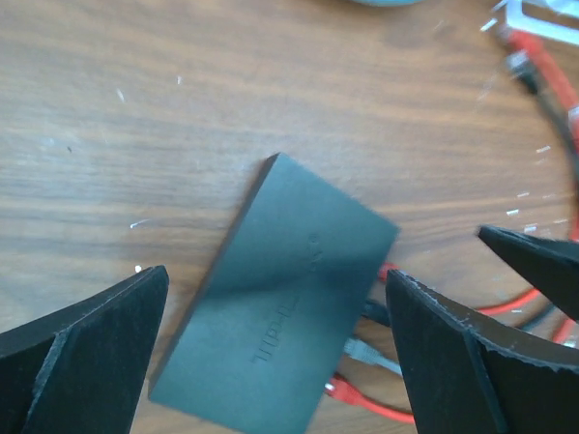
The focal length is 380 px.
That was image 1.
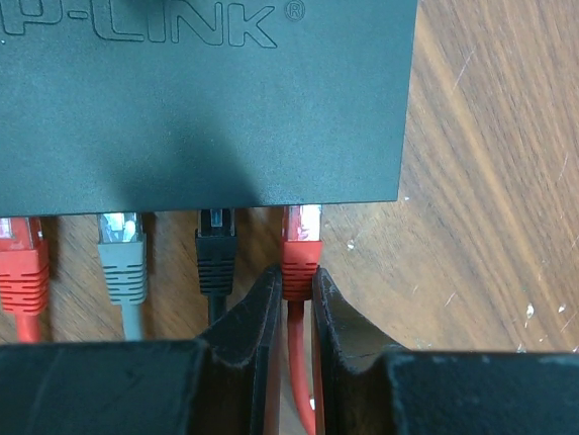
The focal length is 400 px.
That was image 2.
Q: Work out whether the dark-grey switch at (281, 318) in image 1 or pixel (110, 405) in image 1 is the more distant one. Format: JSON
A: {"value": "dark-grey switch at (281, 318) in image 1"}
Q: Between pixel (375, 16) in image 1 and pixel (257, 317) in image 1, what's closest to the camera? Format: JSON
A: {"value": "pixel (257, 317) in image 1"}
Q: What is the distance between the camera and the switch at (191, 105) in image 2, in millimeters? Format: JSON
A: {"value_mm": 105}
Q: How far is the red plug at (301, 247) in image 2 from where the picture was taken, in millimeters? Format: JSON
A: {"value_mm": 133}
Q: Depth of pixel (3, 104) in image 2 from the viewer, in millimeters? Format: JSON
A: {"value_mm": 96}
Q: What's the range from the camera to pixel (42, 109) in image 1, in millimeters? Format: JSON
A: {"value_mm": 208}
